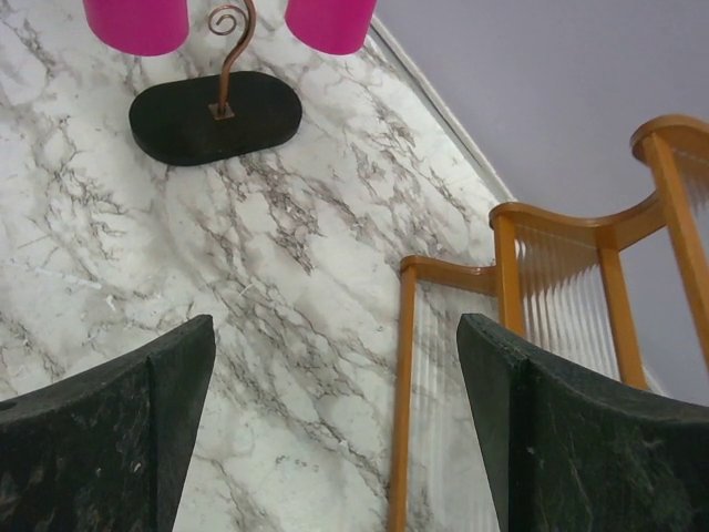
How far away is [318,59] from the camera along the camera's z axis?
0.68 m

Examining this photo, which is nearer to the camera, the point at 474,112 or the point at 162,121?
the point at 162,121

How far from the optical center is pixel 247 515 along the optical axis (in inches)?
15.39

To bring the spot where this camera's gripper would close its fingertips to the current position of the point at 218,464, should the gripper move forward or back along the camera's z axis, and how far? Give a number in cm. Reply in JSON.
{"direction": "forward", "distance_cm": 25.3}

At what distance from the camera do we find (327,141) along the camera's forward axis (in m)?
0.61

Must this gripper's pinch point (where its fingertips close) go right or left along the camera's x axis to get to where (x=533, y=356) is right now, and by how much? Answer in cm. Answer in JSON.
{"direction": "right", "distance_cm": 4.8}

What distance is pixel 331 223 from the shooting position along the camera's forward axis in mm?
553

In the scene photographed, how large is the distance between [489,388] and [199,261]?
0.42 m

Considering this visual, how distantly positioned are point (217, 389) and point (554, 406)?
0.40m

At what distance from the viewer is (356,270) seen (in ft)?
1.75

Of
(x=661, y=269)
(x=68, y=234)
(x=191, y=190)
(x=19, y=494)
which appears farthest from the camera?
(x=661, y=269)

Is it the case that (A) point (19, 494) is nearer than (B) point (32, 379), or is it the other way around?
(A) point (19, 494)

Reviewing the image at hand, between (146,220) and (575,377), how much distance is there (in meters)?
0.49

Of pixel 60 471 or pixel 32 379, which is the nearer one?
pixel 60 471

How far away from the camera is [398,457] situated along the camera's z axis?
0.43m

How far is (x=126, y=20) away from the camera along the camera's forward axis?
34.2 centimetres

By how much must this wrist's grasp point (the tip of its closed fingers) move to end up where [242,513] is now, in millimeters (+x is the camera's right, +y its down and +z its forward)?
(-97, 204, 241)

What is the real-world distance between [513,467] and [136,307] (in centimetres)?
42.7

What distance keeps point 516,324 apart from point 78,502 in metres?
0.35

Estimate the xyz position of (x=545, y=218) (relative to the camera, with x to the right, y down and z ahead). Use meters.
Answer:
(0.182, -0.047, 0.419)

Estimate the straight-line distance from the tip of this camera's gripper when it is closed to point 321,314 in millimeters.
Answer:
351

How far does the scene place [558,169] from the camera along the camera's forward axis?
0.61m

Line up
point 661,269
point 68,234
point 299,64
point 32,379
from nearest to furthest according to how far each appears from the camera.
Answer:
point 32,379
point 68,234
point 661,269
point 299,64

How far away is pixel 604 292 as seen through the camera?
1.433ft

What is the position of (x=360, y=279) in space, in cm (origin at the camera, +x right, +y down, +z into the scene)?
(0.5, 1.4, 53.1)

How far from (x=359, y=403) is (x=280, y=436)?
88mm

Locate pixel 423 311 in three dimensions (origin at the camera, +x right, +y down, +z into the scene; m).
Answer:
(0.082, 0.054, 0.537)
